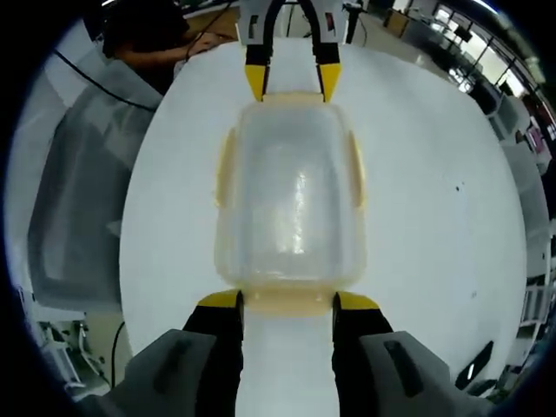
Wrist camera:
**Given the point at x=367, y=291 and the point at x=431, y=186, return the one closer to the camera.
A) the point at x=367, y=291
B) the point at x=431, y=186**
A

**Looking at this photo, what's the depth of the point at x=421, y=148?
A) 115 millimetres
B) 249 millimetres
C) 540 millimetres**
B

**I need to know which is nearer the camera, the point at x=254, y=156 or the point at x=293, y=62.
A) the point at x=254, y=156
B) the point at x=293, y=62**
A

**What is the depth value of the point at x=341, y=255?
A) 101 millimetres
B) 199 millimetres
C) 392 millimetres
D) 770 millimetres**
B

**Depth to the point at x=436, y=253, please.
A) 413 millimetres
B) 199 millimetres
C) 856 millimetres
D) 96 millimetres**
B

